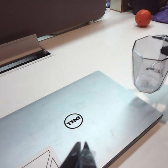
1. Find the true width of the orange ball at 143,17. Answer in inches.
3.0 in
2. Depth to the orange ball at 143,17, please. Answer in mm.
751 mm
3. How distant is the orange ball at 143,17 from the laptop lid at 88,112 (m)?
0.593 m
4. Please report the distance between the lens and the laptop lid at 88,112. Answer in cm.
35.9 cm
